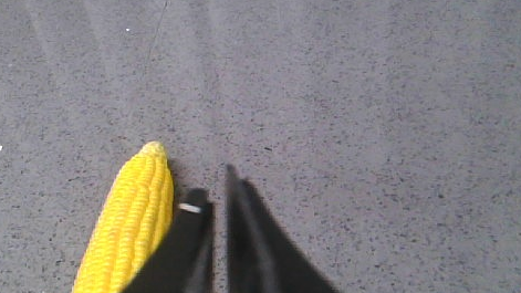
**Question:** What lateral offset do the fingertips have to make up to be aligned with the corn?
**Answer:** 0.050 meters to the left.

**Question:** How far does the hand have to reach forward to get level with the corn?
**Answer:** Around 0.176 meters.

